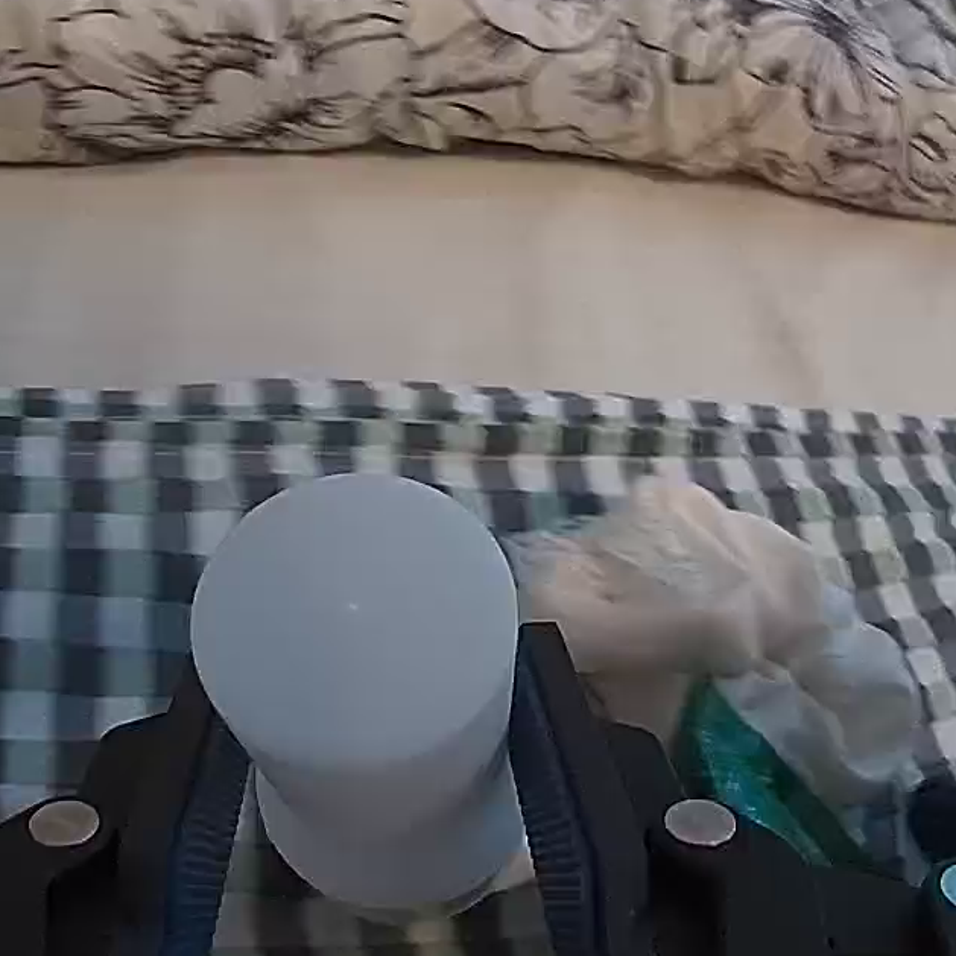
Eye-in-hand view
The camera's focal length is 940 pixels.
[request] What width must the gripper clear to close on the white plug-in light located at x=354, y=614, in centimetres? Tell me briefly.
[reply] The white plug-in light located at x=354, y=614 has a width of 3.0 cm.
